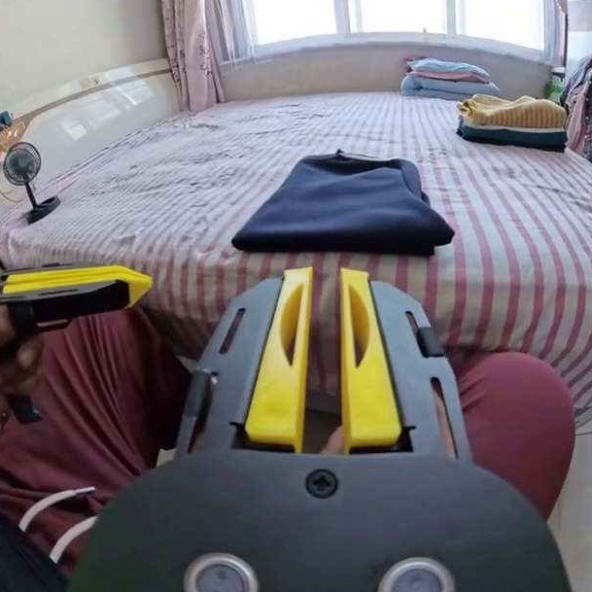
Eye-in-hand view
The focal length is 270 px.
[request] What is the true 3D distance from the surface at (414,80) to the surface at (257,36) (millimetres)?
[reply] I get 1630 millimetres.
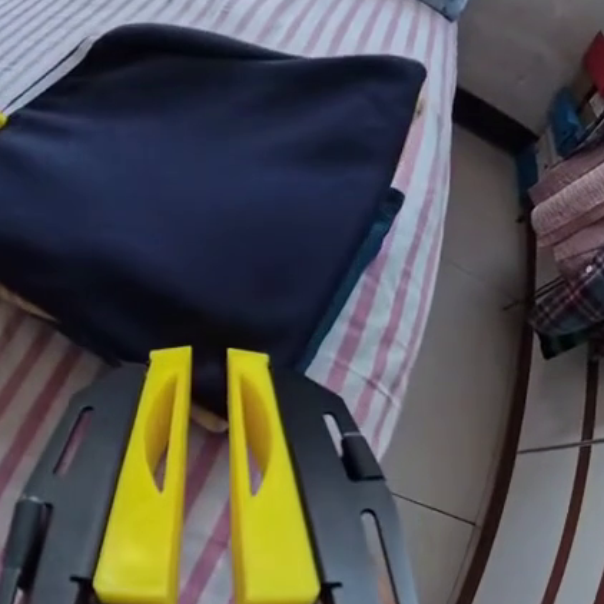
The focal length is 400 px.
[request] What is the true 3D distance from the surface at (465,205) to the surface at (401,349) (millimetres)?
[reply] I get 1231 millimetres.
